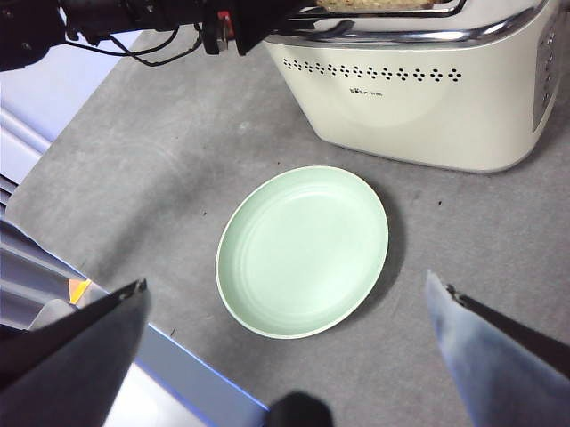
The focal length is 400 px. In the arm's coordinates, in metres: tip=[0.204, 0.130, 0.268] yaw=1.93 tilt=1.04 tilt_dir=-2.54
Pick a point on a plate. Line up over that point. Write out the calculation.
Plate: at (303, 250)
Going straight down, the gripper lands at: (407, 415)
Error right in the image ~ -0.084 m
Error up in the image ~ 0.165 m
Image right, in the arm's axes = (cos(yaw), sin(yaw)) = (cos(1.93), sin(1.93)) = (-0.352, 0.936)
Image up, in the arm's axes = (-sin(yaw), cos(yaw)) = (-0.936, -0.352)
Move = error right * image right + error up * image up = -0.084 * (-0.352, 0.936) + 0.165 * (-0.936, -0.352) = (-0.125, -0.137) m
Goal = tip + move = (0.204, 0.130) + (-0.125, -0.137) = (0.079, -0.007) m
Distance to move = sqrt((-0.125)**2 + (-0.137)**2) = 0.185 m
Already lined up (within 0.02 m)? 0.185 >= 0.02, so no
